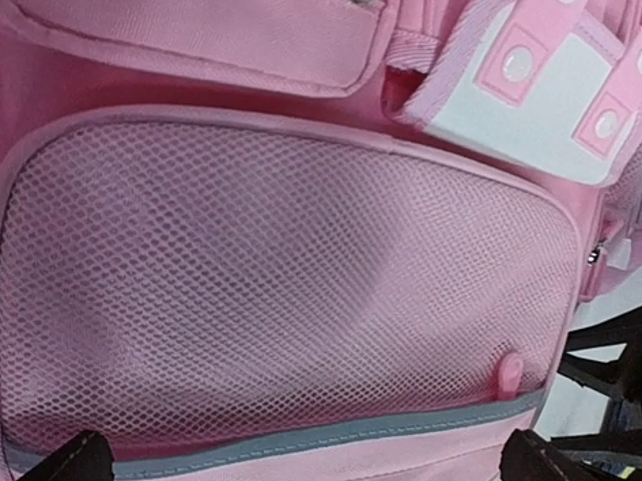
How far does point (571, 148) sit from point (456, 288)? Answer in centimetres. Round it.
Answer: 8 cm
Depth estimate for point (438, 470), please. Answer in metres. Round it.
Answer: 0.16 m
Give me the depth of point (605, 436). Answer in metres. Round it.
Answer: 0.17 m
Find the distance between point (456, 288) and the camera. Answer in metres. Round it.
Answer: 0.15 m
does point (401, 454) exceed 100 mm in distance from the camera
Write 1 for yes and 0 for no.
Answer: 1
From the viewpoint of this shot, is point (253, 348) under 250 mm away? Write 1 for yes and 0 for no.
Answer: 1
